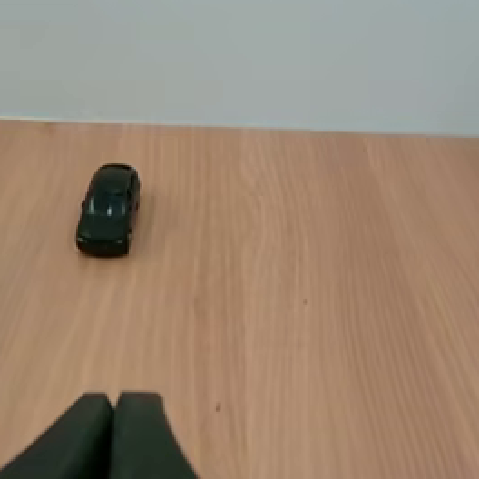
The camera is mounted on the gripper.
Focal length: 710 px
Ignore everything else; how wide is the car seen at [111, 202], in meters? 0.029m
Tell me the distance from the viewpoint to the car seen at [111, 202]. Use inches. 14.6in
